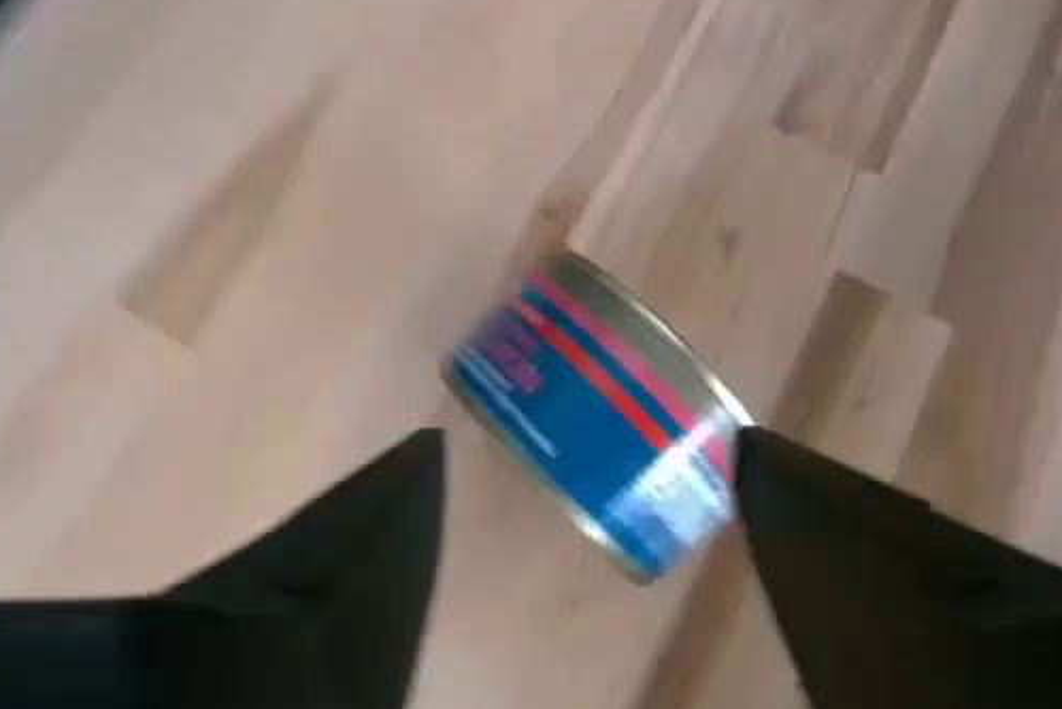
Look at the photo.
What's the minimum gripper opening that fits around the blue-labelled can in millimetres?
44 millimeters.
Report the longest visible dimension of the blue-labelled can. [millimetres]
72 millimeters.
